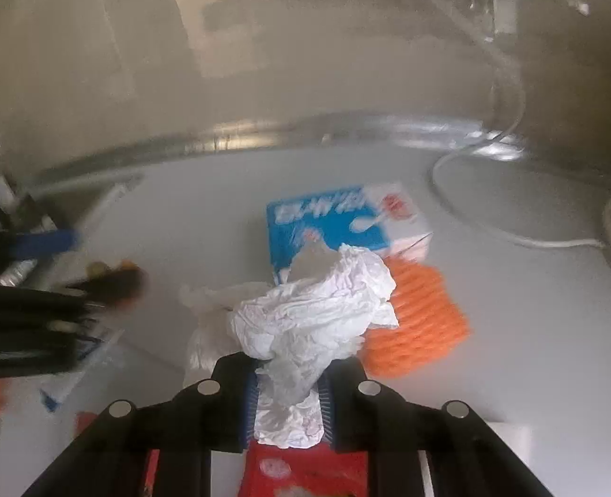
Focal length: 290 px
At what distance from the camera does the blue-and-white carton at pixel column 326, row 228 appear? Tell me briefly. Somewhere near 19.2 cm.
At what distance from the camera does the crumpled white tissue at pixel column 312, row 309 appear? Tell me briefly. Somewhere near 10.4 cm.
At what distance from the camera does the white table at pixel column 525, row 375 appear? Tell me briefly. Somewhere near 14.0 cm.
